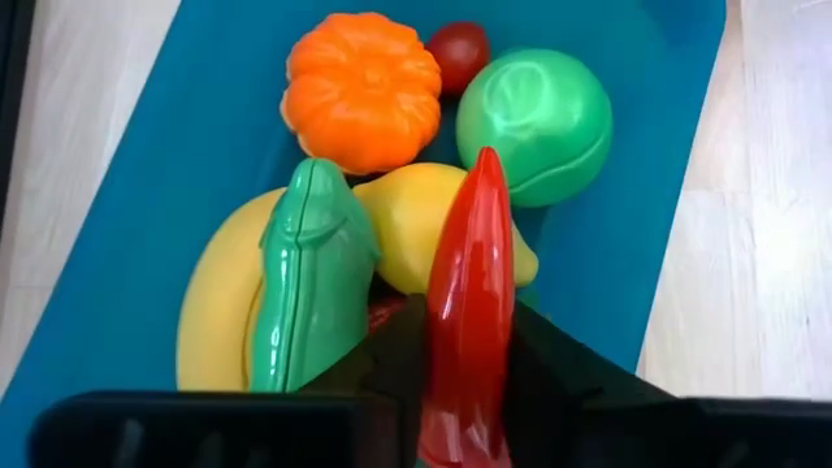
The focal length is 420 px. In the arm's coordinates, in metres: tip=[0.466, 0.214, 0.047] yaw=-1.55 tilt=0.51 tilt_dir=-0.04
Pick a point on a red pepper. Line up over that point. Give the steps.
Red pepper: at (471, 286)
Where the gripper would land: (458, 311)
Error right in the image ≈ -0.001 m
Error up in the image ≈ 0.005 m
Image right, in the arm's axes = (cos(yaw), sin(yaw)) = (cos(-1.55), sin(-1.55)) = (0.021, -1.000)
Image up, in the arm's axes = (-sin(yaw), cos(yaw)) = (1.000, 0.021)
Move = error right × image right + error up × image up = -0.001 × (0.021, -1.000) + 0.005 × (1.000, 0.021) = (0.005, 0.001) m
Target = tip + move = (0.466, 0.214) + (0.005, 0.001) = (0.471, 0.215) m
Distance to move = √(0.005² + 0.001²) = 0.005 m
Already lined up (within 0.02 m)? 0.005 < 0.02, so yes
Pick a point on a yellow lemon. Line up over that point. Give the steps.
Yellow lemon: at (404, 222)
Where the gripper would land: (458, 311)
Error right in the image ≈ -0.014 m
Error up in the image ≈ 0.024 m
Image right, in the arm's axes = (cos(yaw), sin(yaw)) = (cos(-1.55), sin(-1.55)) = (0.021, -1.000)
Image up, in the arm's axes = (-sin(yaw), cos(yaw)) = (1.000, 0.021)
Move = error right × image right + error up × image up = -0.014 × (0.021, -1.000) + 0.024 × (1.000, 0.021) = (0.024, 0.015) m
Target = tip + move = (0.466, 0.214) + (0.024, 0.015) = (0.490, 0.229) m
Distance to move = √(0.024² + 0.015²) = 0.028 m
Already lined up (within 0.02 m)? 0.028 ≥ 0.02, so no
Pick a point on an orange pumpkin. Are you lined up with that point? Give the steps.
Orange pumpkin: at (364, 89)
Where the gripper would land: (458, 311)
Error right in the image ≈ -0.027 m
Error up in the image ≈ 0.065 m
Image right, in the arm's axes = (cos(yaw), sin(yaw)) = (cos(-1.55), sin(-1.55)) = (0.021, -1.000)
Image up, in the arm's axes = (-sin(yaw), cos(yaw)) = (1.000, 0.021)
Move = error right × image right + error up × image up = -0.027 × (0.021, -1.000) + 0.065 × (1.000, 0.021) = (0.064, 0.028) m
Target = tip + move = (0.466, 0.214) + (0.064, 0.028) = (0.530, 0.242) m
Distance to move = √(0.064² + 0.028²) = 0.070 m
Lined up (within 0.02 m)? 0.070 ≥ 0.02, so no
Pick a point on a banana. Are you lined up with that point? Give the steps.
Banana: at (213, 312)
Where the gripper would land: (458, 311)
Error right in the image ≈ -0.065 m
Error up in the image ≈ -0.001 m
Image right, in the arm's axes = (cos(yaw), sin(yaw)) = (cos(-1.55), sin(-1.55)) = (0.021, -1.000)
Image up, in the arm's axes = (-sin(yaw), cos(yaw)) = (1.000, 0.021)
Move = error right × image right + error up × image up = -0.065 × (0.021, -1.000) + (-0.001) × (1.000, 0.021) = (-0.002, 0.065) m
Target = tip + move = (0.466, 0.214) + (-0.002, 0.065) = (0.464, 0.279) m
Distance to move = √((-0.002)² + 0.065²) = 0.065 m
Lined up (within 0.02 m)? 0.065 ≥ 0.02, so no
